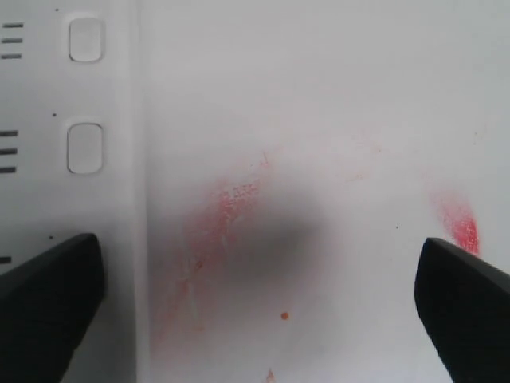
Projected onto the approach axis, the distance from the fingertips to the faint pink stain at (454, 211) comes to 0.05 m.
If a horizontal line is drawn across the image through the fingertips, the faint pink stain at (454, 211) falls above it.
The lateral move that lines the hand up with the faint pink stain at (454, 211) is 0.09 m to the right.
